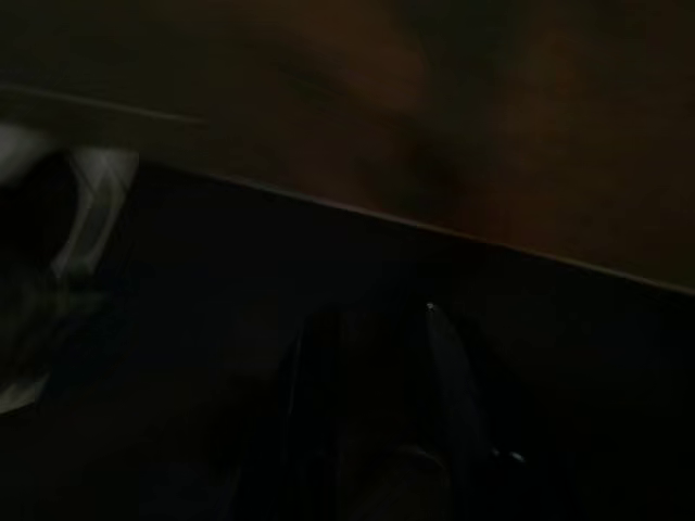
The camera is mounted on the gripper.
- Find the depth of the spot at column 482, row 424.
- 73 millimeters
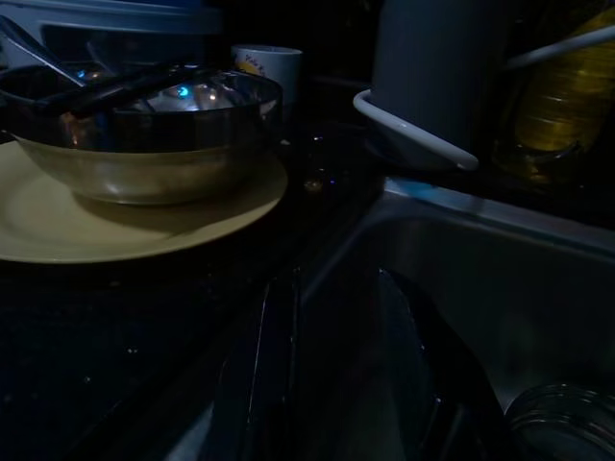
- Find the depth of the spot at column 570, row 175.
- 375 millimeters
